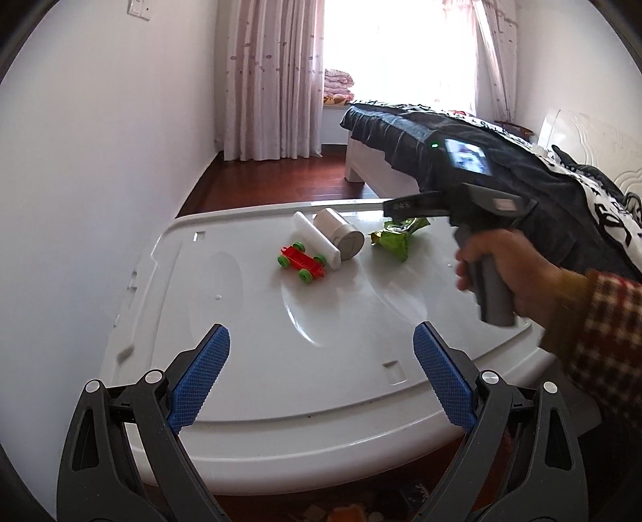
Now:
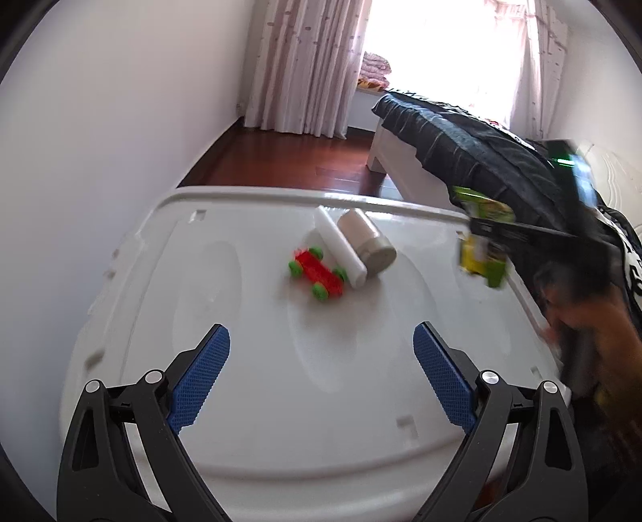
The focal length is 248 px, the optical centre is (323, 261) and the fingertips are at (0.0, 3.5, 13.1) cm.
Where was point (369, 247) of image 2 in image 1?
[339, 234]
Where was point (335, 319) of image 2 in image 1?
[320, 294]
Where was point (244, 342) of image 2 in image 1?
[247, 328]
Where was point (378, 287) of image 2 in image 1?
[354, 265]
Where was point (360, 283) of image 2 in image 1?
[336, 263]
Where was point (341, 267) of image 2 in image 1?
[320, 254]
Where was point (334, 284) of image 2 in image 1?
[316, 268]
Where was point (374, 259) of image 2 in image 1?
[345, 243]
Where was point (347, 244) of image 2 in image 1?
[322, 236]
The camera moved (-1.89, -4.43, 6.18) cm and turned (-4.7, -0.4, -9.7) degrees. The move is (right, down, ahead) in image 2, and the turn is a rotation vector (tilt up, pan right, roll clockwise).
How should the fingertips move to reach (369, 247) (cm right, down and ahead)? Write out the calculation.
Match in image 1: (339, 234)
Lens distortion: small
Without the rotation = (339, 234) rotated by (4.7, 0.4, 9.7) degrees = (347, 217)
Shift in y = 217 - 247 = -30 px
Pixels from centre = 217 - 261 = -44 px
Depth = (focal length * move down - pixels from centre * move ahead) / shift = (248 * (-4.43) - (-44) * 6.18) / (-30) = (-1098.64 - (-271.92)) / (-30) = -826.72 / (-30) = 27.6 cm
Right of the camera ~ 5.3 cm
Down from the camera ~ -1.6 cm
Offset = (right, down, depth) - fingertips = (5.3, -1.6, 27.6) - (0.0, 3.5, 13.1) = (5.3, -5.1, 14.5) cm
Between the fingers? no
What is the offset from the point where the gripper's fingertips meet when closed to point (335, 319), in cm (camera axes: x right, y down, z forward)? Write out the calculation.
Match in image 1: (320, 294)
Lens distortion: small
Without the rotation = (320, 294) rotated by (4.7, 0.4, 9.7) degrees = (318, 273)
Shift in y = 273 - 319 = -46 px
Pixels from centre = 273 - 261 = 12 px
Depth = (focal length * move down - pixels from centre * move ahead) / shift = (248 * (-4.43) - 12 * 6.18) / (-46) = (-1098.64 - 74.16) / (-46) = -1172.8 / (-46) = 25.5 cm
Right of the camera ~ 1.3 cm
Down from the camera ~ 6.1 cm
Offset = (right, down, depth) - fingertips = (1.3, 6.1, 25.5) - (0.0, 3.5, 13.1) = (1.3, 2.6, 12.4) cm
Between the fingers? no
